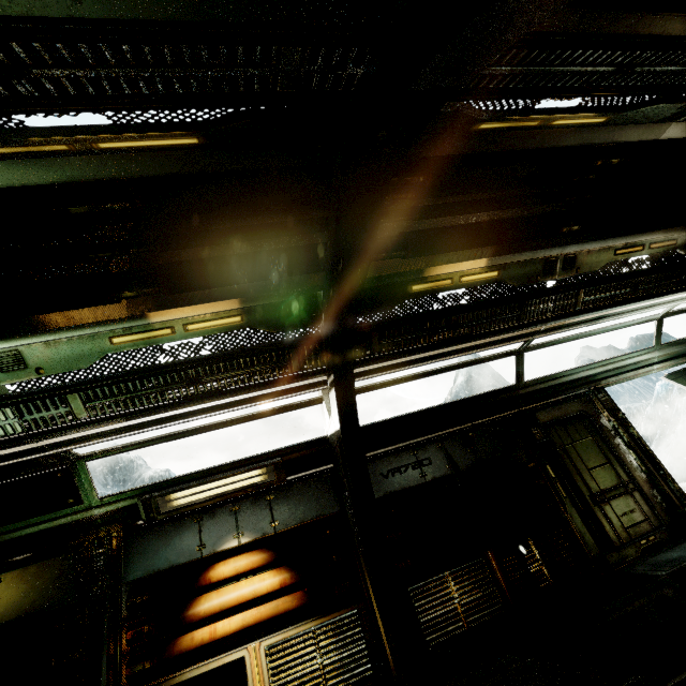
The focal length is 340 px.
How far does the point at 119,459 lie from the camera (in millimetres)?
47969

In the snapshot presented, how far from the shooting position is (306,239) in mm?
3764

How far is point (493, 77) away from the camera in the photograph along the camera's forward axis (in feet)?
7.33

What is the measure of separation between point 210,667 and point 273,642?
2.61 ft

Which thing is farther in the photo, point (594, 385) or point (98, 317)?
point (594, 385)

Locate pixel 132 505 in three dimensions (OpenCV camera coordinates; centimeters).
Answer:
(-302, 233, 493)

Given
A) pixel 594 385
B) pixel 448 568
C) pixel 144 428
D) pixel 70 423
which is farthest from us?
pixel 594 385

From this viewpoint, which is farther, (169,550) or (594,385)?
(594,385)

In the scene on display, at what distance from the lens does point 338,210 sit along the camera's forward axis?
2709mm

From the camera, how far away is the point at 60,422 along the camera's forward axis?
3854 millimetres

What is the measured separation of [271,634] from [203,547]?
150 centimetres

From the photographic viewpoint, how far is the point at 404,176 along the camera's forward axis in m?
3.22

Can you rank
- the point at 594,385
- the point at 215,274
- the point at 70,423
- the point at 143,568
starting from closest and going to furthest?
the point at 215,274, the point at 70,423, the point at 143,568, the point at 594,385

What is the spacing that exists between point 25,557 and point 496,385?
81204 mm

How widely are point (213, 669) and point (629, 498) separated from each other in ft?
23.2

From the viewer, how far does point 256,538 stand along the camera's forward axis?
5098 millimetres

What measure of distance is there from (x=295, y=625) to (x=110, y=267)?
5076mm

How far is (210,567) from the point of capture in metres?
4.93

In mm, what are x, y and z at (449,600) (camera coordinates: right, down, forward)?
(1544, 3731, 4965)

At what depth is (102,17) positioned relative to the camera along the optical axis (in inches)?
52.5

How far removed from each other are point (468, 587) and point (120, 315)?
5.92 m

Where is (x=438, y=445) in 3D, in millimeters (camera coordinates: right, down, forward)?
(1720, 1835, 6148)

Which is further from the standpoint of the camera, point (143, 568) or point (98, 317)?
point (143, 568)
